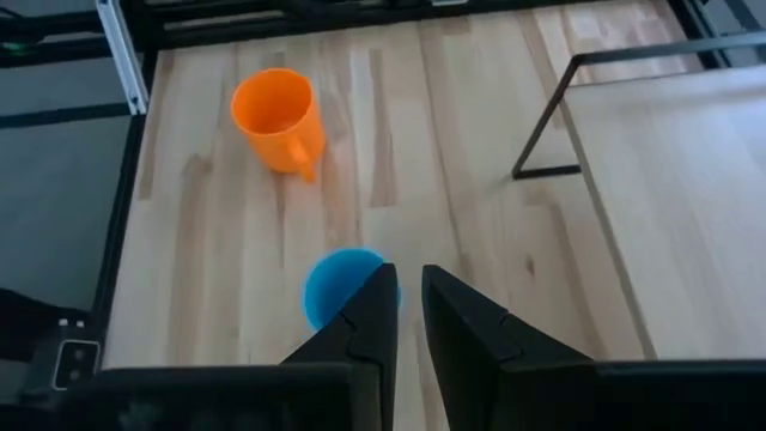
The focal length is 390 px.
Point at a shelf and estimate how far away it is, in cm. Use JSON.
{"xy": [670, 180], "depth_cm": 27.6}
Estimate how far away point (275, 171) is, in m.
0.469
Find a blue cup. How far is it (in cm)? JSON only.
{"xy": [335, 287], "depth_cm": 37.1}
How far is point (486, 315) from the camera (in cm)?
7.5
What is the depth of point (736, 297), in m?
0.243
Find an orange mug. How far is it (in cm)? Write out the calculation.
Pixel: (275, 114)
Edge pixels: (264, 69), (290, 174)
Span in the image = sqrt((290 - 264)^2 + (174 - 69)^2) = 108 px
True span: about 11.5 cm
Distance = focal length * true span / span in the image = 390 * 11.5 / 108 = 41.5 cm
